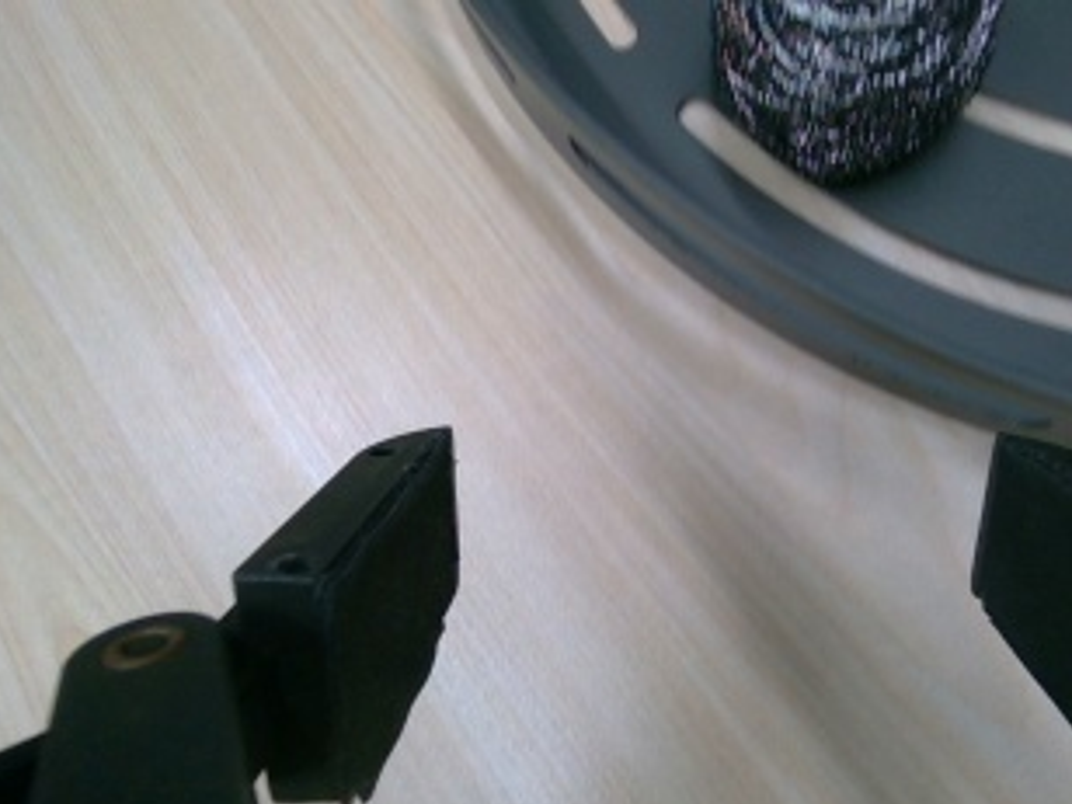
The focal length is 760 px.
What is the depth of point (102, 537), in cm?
18.3
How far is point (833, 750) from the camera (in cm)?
16.1
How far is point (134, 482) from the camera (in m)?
0.185
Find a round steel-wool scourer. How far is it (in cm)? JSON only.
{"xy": [847, 74], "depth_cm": 14.2}
